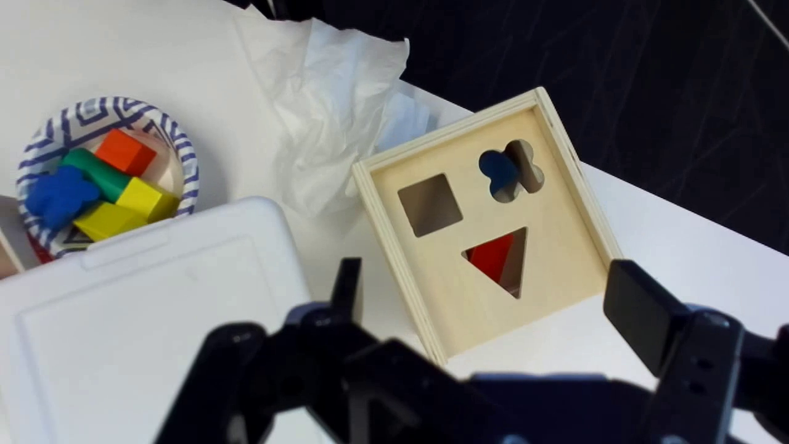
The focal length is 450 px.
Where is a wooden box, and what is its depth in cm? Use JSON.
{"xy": [554, 234], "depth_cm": 30.3}
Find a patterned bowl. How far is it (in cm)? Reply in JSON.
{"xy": [186, 161], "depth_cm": 39.5}
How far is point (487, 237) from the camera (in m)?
0.300
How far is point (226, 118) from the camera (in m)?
0.441
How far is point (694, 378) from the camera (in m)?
0.087
